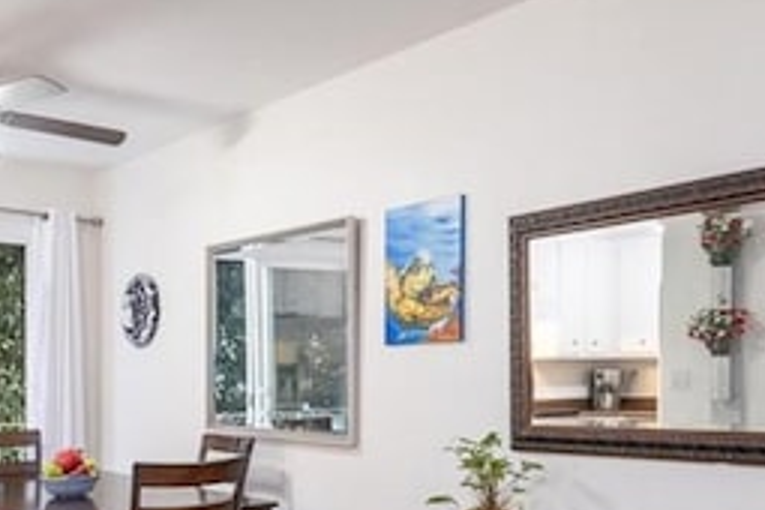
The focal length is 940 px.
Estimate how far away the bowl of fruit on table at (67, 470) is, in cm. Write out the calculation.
Endpoints: (43, 476), (98, 475)
Physical span ≈ 21.5 cm
Span in pixels = √((98 - 43)² + (476 - 475)²) = 55 px
Depth = focal length · physical span / span in pixels = 940 · 21.5 / 55 = 367.5 cm
